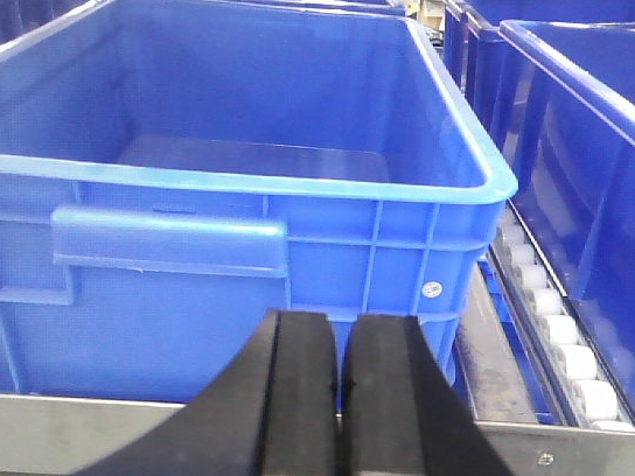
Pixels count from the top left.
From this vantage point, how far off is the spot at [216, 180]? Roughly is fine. roughly 0.26 m
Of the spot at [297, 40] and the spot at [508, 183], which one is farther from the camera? the spot at [297, 40]
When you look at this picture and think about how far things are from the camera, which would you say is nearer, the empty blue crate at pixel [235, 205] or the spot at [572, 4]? the empty blue crate at pixel [235, 205]
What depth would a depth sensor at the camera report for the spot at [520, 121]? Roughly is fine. roughly 0.58 m
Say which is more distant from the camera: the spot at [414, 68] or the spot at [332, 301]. the spot at [414, 68]
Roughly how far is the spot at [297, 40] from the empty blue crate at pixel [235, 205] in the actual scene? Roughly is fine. roughly 0.41 m
